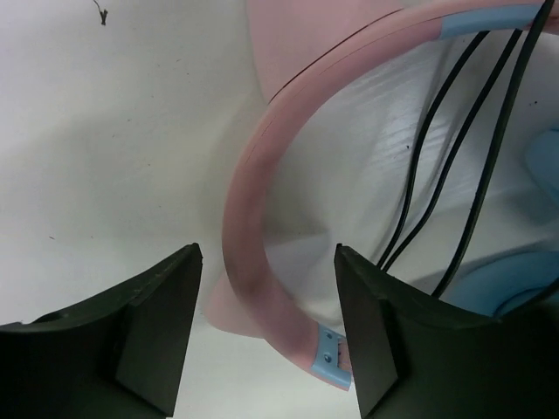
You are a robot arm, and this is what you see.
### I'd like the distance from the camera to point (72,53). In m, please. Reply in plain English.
Estimated at 0.12 meters.

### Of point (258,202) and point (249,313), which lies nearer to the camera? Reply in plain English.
Pretty sure it's point (258,202).

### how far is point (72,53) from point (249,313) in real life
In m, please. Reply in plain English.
It's about 0.12 meters.

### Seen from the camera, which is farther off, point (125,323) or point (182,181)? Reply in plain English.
My answer is point (182,181).

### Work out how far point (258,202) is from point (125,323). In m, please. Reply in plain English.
Close to 0.07 meters.

